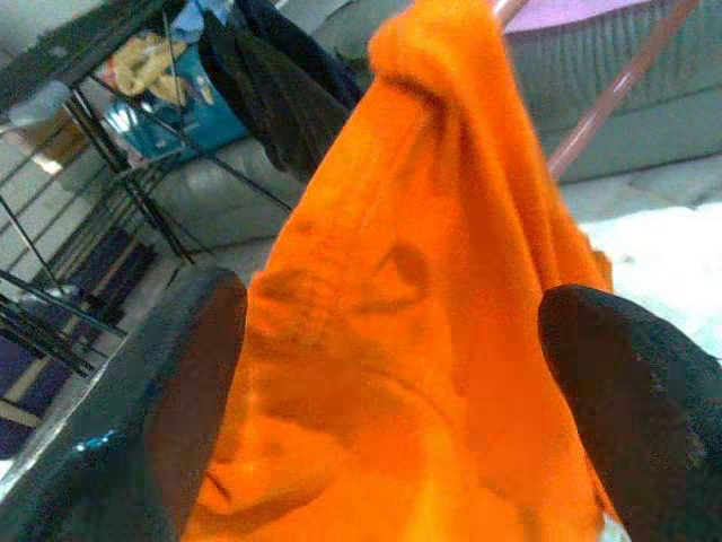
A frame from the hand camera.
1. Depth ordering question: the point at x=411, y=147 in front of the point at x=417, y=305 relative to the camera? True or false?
True
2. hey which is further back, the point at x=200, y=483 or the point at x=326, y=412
point at x=326, y=412
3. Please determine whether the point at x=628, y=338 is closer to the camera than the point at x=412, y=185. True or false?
True
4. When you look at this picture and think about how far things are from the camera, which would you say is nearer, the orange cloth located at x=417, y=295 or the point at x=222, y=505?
point at x=222, y=505
